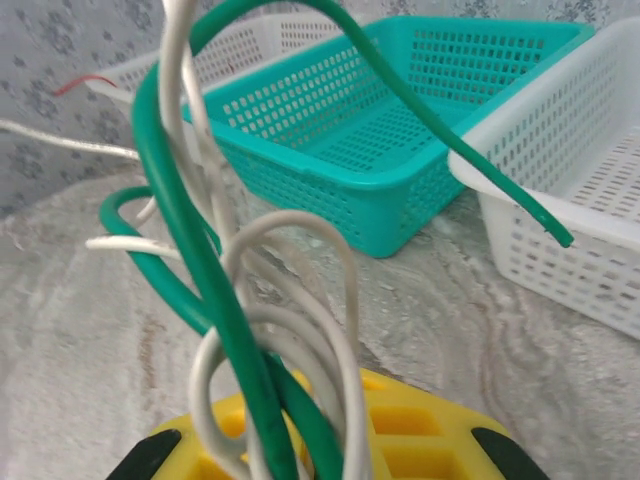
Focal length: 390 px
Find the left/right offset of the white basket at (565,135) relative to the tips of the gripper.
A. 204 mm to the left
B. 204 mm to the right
B
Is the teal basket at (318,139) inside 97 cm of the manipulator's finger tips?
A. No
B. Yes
B
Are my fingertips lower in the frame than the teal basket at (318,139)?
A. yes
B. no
A
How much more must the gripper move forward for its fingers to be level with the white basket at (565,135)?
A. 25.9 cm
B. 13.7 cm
A
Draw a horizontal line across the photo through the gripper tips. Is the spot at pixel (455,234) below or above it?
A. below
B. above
B
